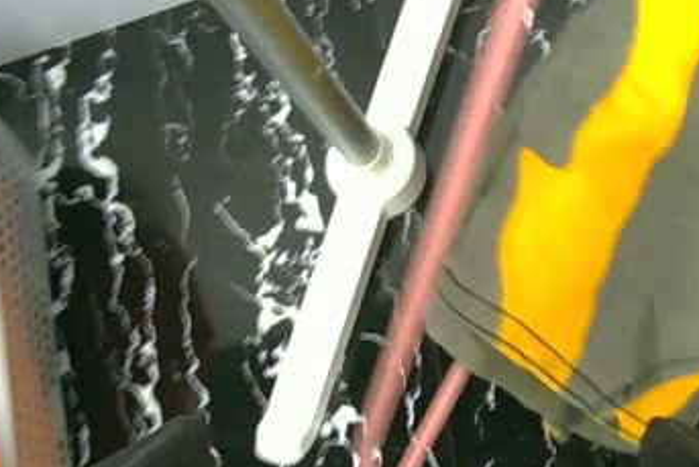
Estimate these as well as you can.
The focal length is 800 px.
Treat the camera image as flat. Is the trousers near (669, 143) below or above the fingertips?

In the camera image, the trousers near (669, 143) is above the fingertips.

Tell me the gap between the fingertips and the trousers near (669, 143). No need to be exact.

About 5 in straight-line.

